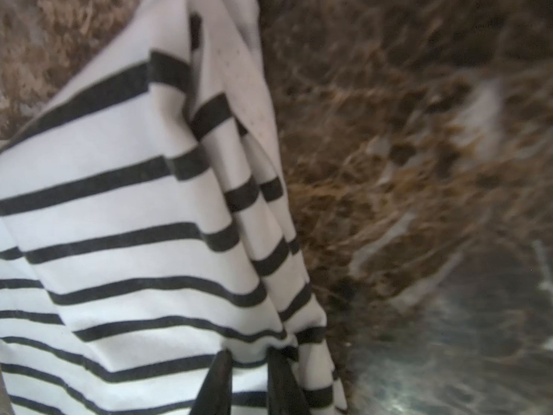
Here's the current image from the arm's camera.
The striped cloth at <115, 243> is positioned to the gripper's left.
The axial distance from the jaws to the striped cloth at <115, 243> is 0.7 cm.
In the tool frame, the striped cloth at <115, 243>'s up/down displacement from the approach line is 4.5 cm up.
